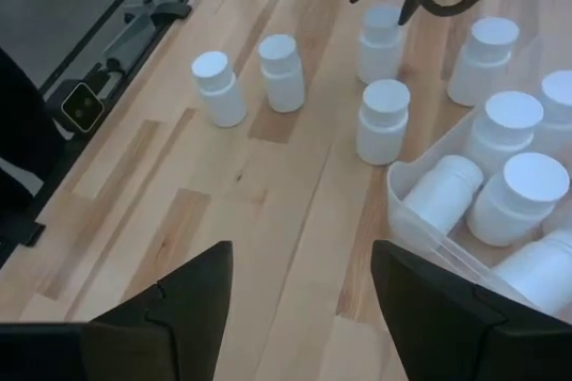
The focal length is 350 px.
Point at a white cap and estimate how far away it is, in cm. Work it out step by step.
Pixel: (212, 73)
Edge pixels: (205, 54), (220, 88)
Apparent size = sqrt((220 - 205)^2 + (88 - 54)^2) = 37 px
True size: about 3.7 cm
Depth = focal length * true size / apparent size = 350 * 3.7 / 37 = 35.0 cm
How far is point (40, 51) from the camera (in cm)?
213.0
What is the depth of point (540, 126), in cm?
25.4
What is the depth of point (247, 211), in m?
0.321
